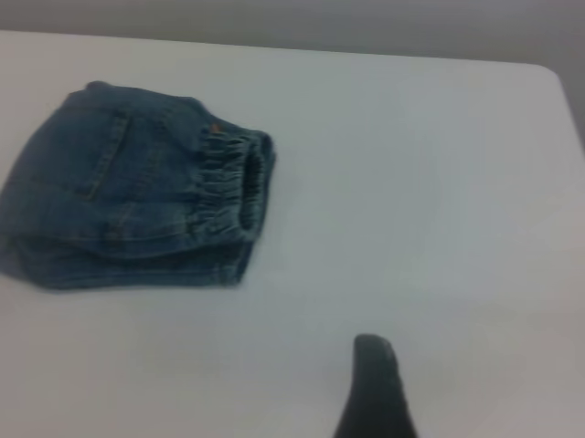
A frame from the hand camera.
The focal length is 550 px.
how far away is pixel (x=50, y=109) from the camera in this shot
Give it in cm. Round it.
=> 66 centimetres
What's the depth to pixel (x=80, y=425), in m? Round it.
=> 0.43 metres
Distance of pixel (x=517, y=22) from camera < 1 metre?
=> yes
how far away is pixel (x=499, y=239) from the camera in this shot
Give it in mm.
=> 557 millimetres
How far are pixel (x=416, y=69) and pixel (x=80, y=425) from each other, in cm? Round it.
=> 56 centimetres
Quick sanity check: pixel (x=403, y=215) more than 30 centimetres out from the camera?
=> yes
